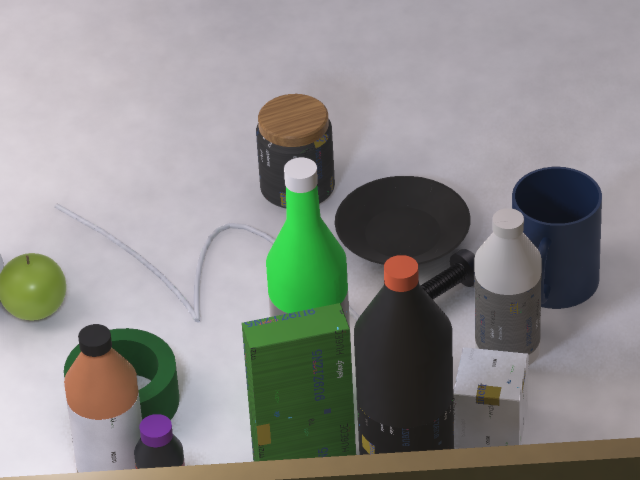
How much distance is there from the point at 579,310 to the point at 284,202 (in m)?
0.343

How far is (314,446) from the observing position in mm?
2631

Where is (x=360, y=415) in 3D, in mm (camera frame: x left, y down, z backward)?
(-37, 159, -2525)

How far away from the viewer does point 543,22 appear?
3177 millimetres

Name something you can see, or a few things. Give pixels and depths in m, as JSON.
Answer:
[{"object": "box", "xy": [490, 398], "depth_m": 2.634}]

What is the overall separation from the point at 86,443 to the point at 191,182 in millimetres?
472

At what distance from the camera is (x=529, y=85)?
3.094 meters

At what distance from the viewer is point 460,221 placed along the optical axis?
2906 mm

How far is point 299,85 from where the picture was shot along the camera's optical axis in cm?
311.1

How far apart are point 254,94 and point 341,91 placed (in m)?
0.097

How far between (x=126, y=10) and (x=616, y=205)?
0.652 meters

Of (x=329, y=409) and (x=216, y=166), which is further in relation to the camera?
(x=216, y=166)

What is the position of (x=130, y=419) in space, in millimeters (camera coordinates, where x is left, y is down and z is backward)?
(177, 167, -2596)

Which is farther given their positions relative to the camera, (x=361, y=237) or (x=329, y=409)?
(x=361, y=237)

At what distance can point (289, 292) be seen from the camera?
2.600 metres

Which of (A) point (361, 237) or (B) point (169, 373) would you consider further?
(A) point (361, 237)

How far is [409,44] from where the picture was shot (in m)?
3.158

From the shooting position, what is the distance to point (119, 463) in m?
2.621
